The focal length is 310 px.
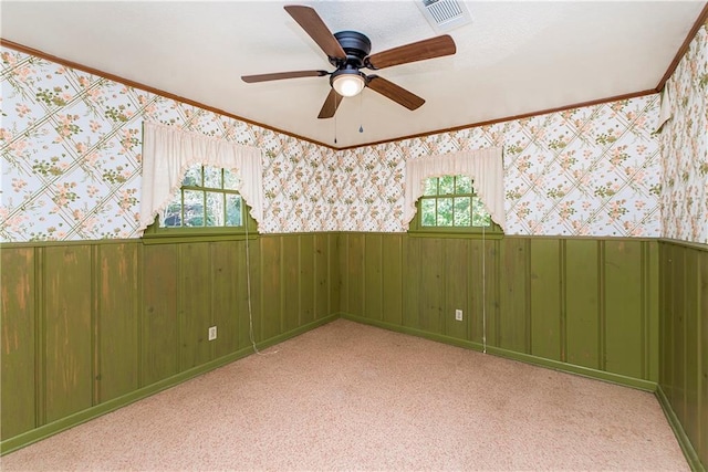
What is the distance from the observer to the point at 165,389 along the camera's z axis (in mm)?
2512

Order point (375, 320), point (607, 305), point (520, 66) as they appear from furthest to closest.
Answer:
point (375, 320) > point (607, 305) > point (520, 66)

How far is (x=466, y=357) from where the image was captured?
3.12m

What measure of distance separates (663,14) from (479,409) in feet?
8.45

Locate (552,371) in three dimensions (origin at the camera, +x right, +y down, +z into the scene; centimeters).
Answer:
(180, 124, 281)

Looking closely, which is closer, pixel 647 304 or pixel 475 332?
pixel 647 304

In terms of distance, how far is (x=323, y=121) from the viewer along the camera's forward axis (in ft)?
10.6

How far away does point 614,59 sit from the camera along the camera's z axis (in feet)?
6.68

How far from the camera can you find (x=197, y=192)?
282cm

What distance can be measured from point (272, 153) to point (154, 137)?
3.97ft

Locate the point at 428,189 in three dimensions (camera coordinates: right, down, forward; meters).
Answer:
(0.88, -0.55, 3.66)

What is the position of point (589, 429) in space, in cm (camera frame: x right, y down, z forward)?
(153, 126, 201)

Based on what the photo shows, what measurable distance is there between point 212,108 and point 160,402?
8.18 feet

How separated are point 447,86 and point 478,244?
1.63 metres

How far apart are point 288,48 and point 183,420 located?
2546mm

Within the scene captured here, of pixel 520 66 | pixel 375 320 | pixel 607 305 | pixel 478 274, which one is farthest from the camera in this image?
pixel 375 320

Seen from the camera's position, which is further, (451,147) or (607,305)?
(451,147)

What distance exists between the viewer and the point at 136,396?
7.72ft

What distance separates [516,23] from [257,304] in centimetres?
314

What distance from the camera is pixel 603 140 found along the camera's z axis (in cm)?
267

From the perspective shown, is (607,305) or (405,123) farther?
(405,123)

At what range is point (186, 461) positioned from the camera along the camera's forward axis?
1.75m

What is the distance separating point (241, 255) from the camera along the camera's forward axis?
3.14 meters
